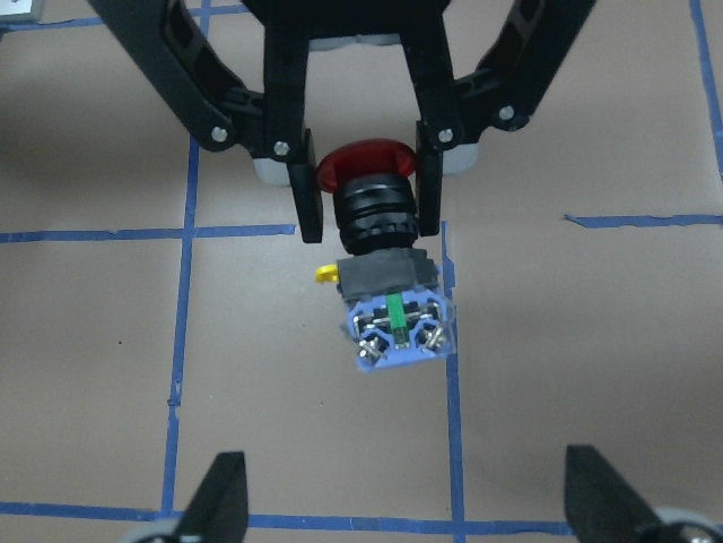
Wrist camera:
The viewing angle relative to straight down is 15 degrees.
